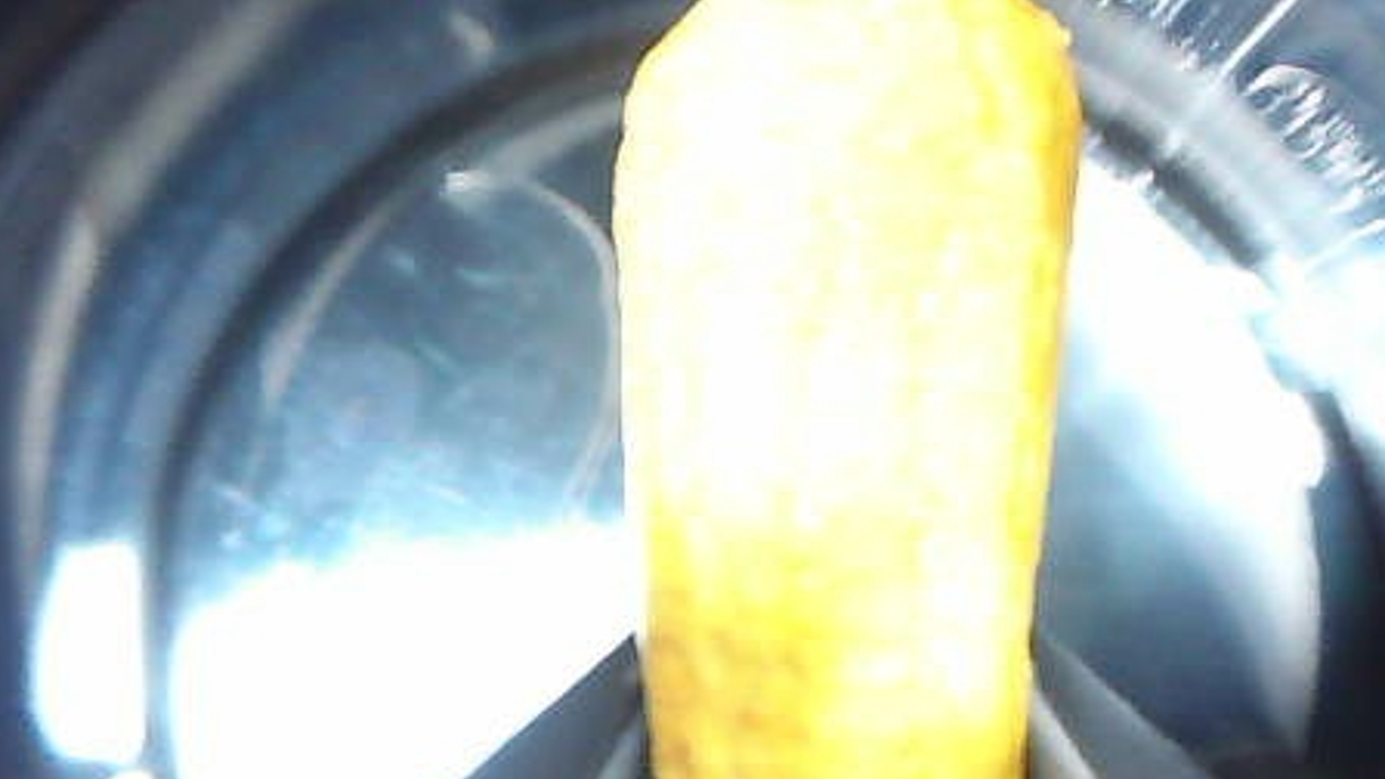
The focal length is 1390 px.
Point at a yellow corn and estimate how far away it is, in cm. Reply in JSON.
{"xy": [848, 452], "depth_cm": 9.6}
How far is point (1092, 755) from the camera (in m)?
0.103
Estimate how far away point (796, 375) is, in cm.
9.5
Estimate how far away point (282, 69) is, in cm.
15.1
